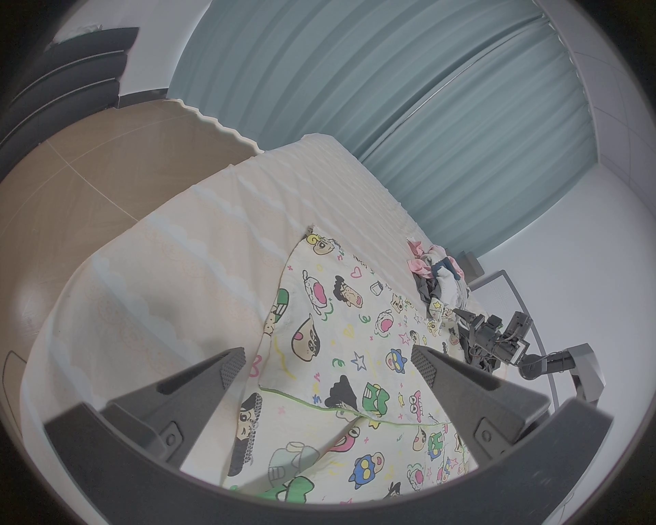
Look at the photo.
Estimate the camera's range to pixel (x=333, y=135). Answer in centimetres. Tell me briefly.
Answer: Pixel (x=333, y=135) sits 106 cm from the camera.
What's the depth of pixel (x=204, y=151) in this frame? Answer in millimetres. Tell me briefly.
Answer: The distance between the lens and pixel (x=204, y=151) is 812 mm.
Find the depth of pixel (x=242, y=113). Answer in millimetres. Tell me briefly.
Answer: In this image, the depth of pixel (x=242, y=113) is roughly 974 mm.
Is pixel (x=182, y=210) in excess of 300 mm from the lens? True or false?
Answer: False
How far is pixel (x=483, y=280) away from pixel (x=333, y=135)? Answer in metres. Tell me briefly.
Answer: Measured in 3D, the distance from pixel (x=483, y=280) to pixel (x=333, y=135) is 1.95 m.
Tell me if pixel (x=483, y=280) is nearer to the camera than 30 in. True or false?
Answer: False
